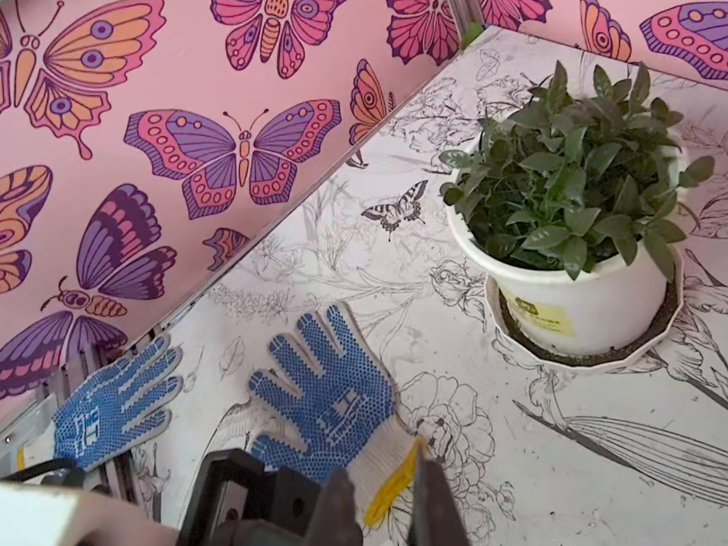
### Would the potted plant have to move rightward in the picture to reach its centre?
no

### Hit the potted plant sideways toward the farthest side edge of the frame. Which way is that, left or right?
left

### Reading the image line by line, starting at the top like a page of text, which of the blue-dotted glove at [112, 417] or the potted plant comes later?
the blue-dotted glove

